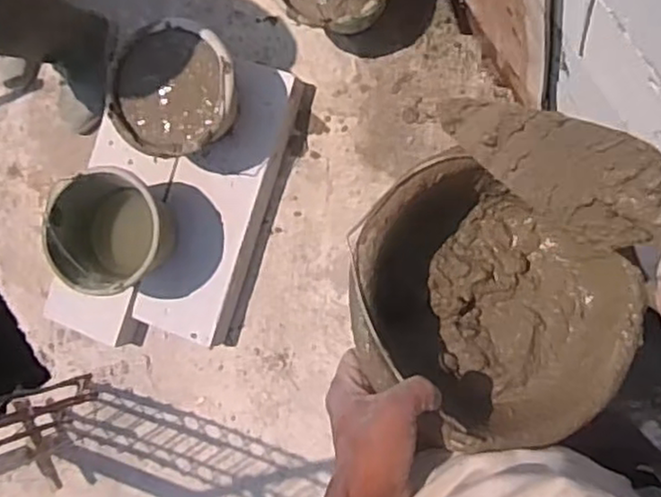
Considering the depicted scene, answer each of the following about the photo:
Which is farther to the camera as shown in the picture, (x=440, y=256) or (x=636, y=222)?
(x=440, y=256)

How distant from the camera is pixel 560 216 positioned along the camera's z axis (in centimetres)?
45.3

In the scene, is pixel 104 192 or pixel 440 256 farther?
pixel 104 192

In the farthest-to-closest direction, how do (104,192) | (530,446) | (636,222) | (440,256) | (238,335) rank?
1. (238,335)
2. (104,192)
3. (440,256)
4. (530,446)
5. (636,222)

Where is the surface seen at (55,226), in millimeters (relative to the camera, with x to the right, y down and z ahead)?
(-526, -41, 1354)

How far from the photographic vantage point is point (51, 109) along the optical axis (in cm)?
161.6

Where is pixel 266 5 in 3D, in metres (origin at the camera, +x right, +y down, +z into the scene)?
(-0.135, -0.513, 1.493)

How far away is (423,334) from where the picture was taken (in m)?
0.64

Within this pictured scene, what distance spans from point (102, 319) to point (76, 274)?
19.9 centimetres

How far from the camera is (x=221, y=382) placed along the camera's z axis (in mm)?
1511

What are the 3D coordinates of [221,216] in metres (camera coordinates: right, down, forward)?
(-0.222, -0.066, 1.433)

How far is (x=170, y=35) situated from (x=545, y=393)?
987 millimetres

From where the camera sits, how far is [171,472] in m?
1.55

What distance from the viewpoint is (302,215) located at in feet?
4.80

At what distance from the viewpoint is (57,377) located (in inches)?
63.38

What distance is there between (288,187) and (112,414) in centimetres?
65.0

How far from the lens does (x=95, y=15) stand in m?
1.50

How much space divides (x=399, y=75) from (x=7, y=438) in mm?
1110

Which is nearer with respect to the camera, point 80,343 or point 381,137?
point 381,137

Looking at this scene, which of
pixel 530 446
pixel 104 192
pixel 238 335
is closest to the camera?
pixel 530 446

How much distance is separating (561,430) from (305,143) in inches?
39.73

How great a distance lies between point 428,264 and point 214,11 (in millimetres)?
1062

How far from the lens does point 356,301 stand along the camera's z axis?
0.57 meters
